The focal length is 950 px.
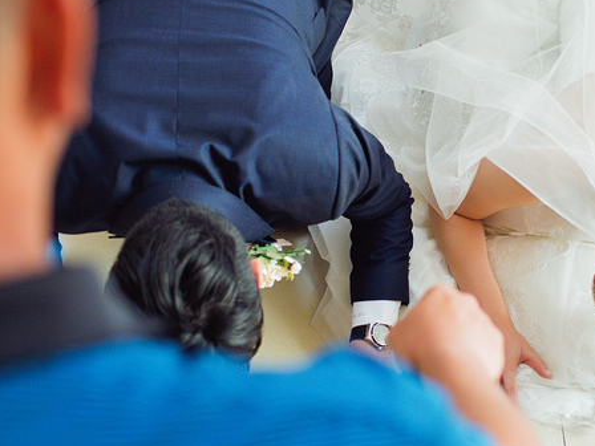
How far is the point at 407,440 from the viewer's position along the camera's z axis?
517 millimetres

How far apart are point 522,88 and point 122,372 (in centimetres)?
122

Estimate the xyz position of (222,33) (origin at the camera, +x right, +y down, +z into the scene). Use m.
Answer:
(-0.11, -0.29, 1.45)

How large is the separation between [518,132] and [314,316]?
0.55 metres

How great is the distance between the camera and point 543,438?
158cm

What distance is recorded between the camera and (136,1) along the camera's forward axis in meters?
1.50

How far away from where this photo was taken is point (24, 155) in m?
0.47

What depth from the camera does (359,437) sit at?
0.51m

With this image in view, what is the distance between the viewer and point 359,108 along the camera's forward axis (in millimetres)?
1908

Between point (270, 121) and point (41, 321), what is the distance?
93 centimetres

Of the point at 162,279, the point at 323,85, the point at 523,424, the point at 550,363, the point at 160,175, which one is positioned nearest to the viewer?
the point at 523,424

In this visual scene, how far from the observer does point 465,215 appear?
1.69 meters

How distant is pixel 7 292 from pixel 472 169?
1.19 metres

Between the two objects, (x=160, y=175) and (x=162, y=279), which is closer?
(x=162, y=279)

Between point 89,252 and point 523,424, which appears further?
point 89,252

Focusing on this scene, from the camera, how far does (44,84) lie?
467mm

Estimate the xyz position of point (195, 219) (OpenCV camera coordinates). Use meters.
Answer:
(-0.12, 0.00, 1.13)

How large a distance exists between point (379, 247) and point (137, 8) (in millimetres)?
555

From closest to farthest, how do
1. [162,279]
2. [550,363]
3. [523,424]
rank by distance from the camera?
1. [523,424]
2. [162,279]
3. [550,363]

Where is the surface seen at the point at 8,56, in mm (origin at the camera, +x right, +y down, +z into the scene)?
(-127, -75, 440)

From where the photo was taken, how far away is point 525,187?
5.02 feet

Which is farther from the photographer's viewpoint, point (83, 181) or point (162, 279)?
point (83, 181)

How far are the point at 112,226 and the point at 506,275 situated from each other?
0.70 meters
